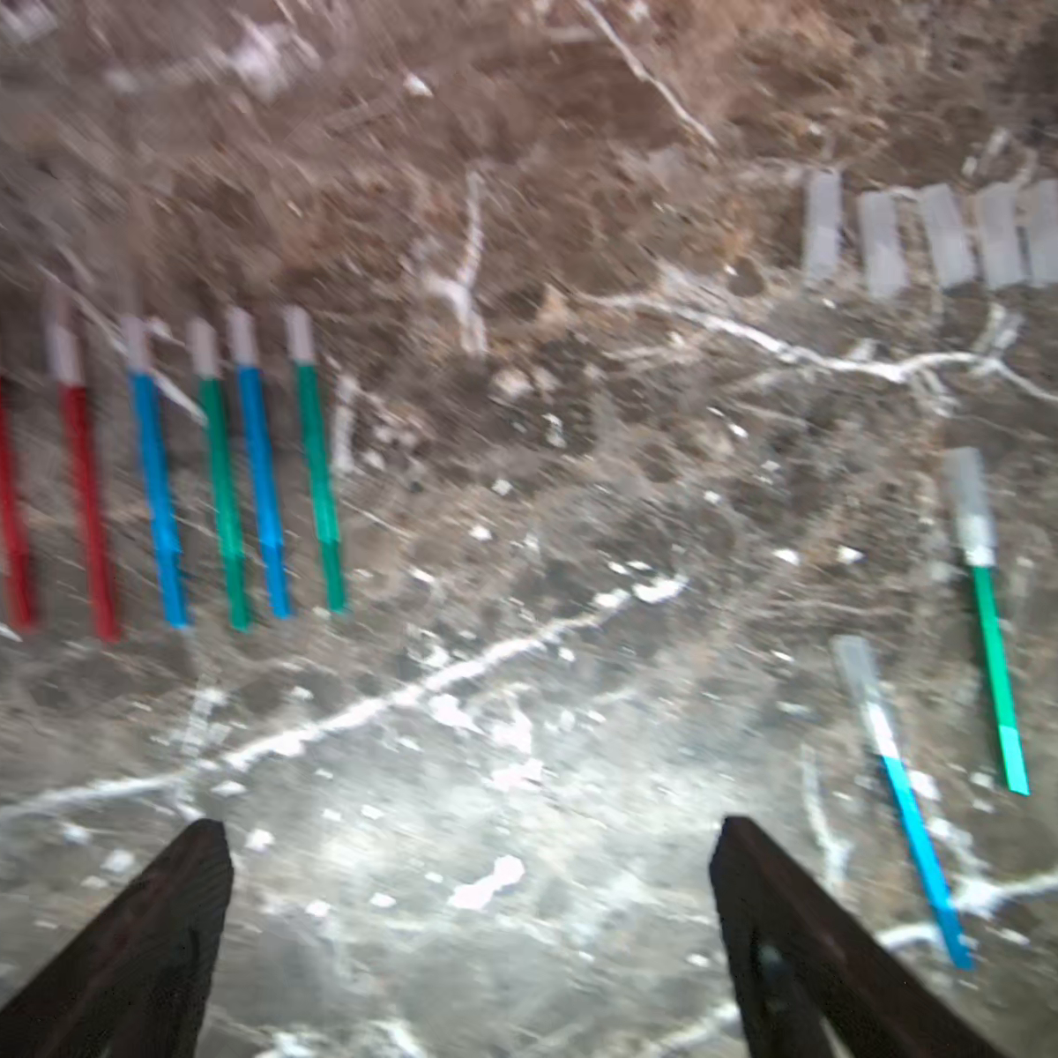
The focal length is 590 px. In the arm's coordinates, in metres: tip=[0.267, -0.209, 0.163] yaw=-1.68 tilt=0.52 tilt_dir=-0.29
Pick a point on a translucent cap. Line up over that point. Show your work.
Translucent cap: pixel (965, 479)
Where the gripper would land: (427, 662)
Gap right in the image ≈ 0.230 m
Gap up in the image ≈ 0.071 m
Image right, in the arm's axes = (cos(yaw), sin(yaw)) = (cos(-1.68), sin(-1.68)) = (-0.109, -0.994)
Image up, in the arm's axes = (-sin(yaw), cos(yaw)) = (0.994, -0.109)
Move = gap right × image right + gap up × image up = 0.230 × (-0.109, -0.994) + 0.071 × (0.994, -0.109) = (0.046, -0.236) m
Target = tip + move = (0.267, -0.209) + (0.046, -0.236) = (0.313, -0.445) m
Length of the move = √(0.046² + (-0.236)²) = 0.240 m
Lined up already (within 0.02 m)? 0.240 ≥ 0.02, so no
